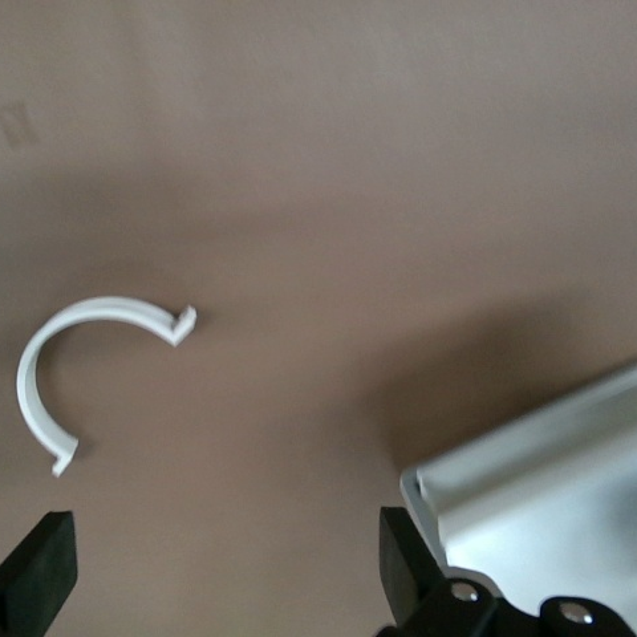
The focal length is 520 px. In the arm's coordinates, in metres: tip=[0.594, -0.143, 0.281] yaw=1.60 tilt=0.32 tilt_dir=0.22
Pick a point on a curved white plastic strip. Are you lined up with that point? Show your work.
Curved white plastic strip: pixel (171, 328)
Spot straight below the gripper: (227, 265)
Gap right in the picture ≈ -0.048 m
Gap up in the picture ≈ -0.048 m
Picture right, in the arm's axes = (cos(yaw), sin(yaw)) = (cos(1.60), sin(1.60)) = (-0.029, 1.000)
Picture up, in the arm's axes = (-sin(yaw), cos(yaw)) = (-1.000, -0.029)
Move = gap right · picture right + gap up · picture up = -0.048 · (-0.029, 1.000) + (-0.048) · (-1.000, -0.029) = (0.049, -0.047) m
Target = tip + move = (0.594, -0.143) + (0.049, -0.047) = (0.643, -0.190) m
Distance to move = √(0.049² + (-0.047)²) = 0.068 m
Lined up (within 0.02 m)? 0.068 ≥ 0.02, so no
